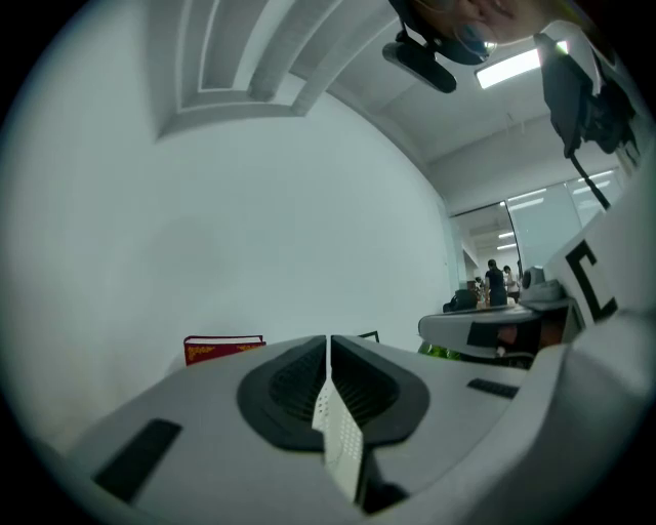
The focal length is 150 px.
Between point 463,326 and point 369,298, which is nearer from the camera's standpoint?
point 463,326

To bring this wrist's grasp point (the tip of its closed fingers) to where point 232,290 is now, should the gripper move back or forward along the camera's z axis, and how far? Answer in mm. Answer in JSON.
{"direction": "forward", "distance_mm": 255}

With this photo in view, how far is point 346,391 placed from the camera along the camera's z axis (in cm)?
8.5

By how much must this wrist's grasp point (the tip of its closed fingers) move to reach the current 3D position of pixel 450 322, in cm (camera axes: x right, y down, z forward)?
(9.4, -0.3, -0.5)

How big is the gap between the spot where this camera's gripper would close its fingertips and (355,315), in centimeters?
52.2

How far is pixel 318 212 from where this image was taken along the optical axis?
0.563 m

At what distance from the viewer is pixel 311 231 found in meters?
0.535

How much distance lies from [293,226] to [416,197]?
4.075ft

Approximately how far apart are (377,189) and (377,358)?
0.946 meters

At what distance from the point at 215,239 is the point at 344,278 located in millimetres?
451

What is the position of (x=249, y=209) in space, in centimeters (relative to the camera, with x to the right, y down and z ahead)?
(-23.8, -15.7, 41.9)

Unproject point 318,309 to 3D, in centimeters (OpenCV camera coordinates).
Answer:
(-3.7, 15.9, 50.6)

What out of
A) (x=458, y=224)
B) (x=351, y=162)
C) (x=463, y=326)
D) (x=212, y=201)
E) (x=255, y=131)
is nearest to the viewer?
(x=463, y=326)

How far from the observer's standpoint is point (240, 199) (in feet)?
1.332

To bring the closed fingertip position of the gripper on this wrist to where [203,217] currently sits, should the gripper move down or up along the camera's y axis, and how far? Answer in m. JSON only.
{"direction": "up", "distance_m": 0.173}

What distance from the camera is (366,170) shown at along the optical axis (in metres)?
0.809

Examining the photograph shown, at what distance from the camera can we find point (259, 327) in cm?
39.1

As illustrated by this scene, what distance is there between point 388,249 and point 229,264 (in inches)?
28.86

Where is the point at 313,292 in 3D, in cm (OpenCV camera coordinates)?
(-5.3, 10.2, 50.5)

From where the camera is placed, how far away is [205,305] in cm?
32.1

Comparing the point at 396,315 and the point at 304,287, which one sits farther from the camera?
the point at 396,315

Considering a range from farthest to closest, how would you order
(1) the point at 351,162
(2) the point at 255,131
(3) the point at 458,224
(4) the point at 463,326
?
(3) the point at 458,224 > (1) the point at 351,162 > (2) the point at 255,131 > (4) the point at 463,326

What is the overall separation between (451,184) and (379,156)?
191.3 cm

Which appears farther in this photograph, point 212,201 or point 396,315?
point 396,315

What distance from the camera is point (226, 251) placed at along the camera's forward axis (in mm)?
369

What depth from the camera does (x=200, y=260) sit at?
328 millimetres

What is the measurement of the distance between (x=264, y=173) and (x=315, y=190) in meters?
0.198
